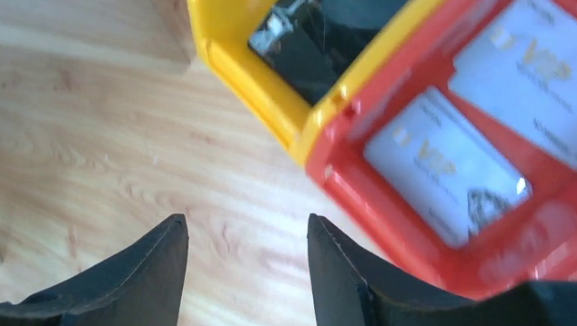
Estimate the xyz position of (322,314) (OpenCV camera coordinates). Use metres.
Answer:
(0.010, 0.045, 0.117)

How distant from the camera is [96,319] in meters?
0.059

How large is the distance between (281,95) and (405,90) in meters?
0.083

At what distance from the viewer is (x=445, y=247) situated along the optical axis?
260 mm

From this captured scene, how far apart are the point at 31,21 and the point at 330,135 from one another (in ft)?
0.580

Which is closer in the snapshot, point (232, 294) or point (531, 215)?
point (531, 215)

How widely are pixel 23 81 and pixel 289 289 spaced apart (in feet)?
1.255

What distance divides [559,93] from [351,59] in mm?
122

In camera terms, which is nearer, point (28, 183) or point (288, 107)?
point (288, 107)

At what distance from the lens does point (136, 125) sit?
0.362 meters

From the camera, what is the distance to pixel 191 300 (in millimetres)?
355

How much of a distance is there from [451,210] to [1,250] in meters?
0.531

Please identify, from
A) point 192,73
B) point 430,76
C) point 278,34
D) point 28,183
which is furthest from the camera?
point 28,183

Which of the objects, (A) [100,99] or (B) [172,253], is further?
(A) [100,99]

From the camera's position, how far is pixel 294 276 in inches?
12.28

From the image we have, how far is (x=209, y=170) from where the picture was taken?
33.4cm

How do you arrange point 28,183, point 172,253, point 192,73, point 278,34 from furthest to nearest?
point 28,183 → point 192,73 → point 278,34 → point 172,253

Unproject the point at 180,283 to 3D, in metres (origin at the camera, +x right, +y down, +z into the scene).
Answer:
(-0.038, 0.043, 0.133)

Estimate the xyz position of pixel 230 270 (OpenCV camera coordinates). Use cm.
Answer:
(-5.1, 9.4, 33.5)

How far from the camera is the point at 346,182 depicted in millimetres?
249

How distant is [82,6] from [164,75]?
10.2 centimetres

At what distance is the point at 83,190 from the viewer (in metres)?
0.399

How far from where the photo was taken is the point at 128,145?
0.369 metres
